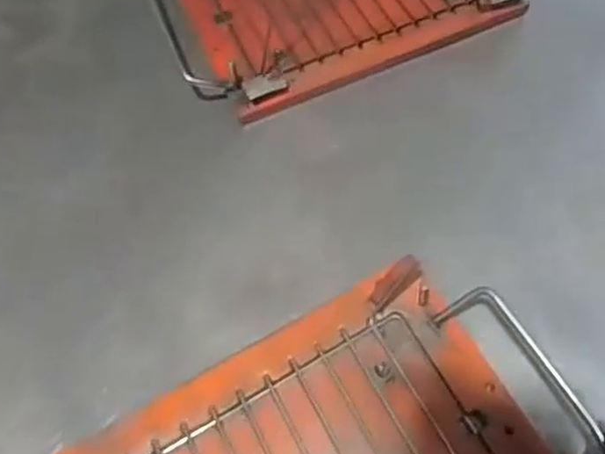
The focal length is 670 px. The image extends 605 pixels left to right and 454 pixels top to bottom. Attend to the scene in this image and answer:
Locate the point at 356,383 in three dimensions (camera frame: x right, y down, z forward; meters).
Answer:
(0.038, 0.104, 0.464)

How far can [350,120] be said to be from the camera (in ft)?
1.828

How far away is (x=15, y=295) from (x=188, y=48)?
0.272m

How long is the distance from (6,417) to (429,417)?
0.938ft

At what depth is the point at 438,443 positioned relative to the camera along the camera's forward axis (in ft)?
1.450

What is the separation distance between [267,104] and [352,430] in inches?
11.24

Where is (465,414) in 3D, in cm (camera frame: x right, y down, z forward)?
(10.9, 12.2, 44.7)

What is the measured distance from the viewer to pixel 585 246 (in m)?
0.506

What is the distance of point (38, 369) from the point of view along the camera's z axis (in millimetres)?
499

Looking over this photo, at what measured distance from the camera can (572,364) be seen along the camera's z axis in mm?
469

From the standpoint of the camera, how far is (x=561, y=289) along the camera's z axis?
49.7 cm

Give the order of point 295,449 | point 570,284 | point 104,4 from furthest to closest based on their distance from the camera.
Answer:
point 104,4
point 570,284
point 295,449

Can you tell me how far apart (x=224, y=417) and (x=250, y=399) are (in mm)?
20

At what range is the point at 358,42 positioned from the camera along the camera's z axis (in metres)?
0.619

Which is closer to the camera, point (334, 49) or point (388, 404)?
point (388, 404)

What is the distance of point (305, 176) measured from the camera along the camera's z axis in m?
0.554

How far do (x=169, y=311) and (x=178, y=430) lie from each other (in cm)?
8.5

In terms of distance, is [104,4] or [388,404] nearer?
[388,404]

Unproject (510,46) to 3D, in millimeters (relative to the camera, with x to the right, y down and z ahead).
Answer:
(195, -169, 596)

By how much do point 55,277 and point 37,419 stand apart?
100 mm

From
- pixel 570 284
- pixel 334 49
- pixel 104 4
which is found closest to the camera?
pixel 570 284

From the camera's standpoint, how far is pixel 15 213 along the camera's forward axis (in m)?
0.568

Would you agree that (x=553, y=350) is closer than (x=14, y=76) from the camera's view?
Yes
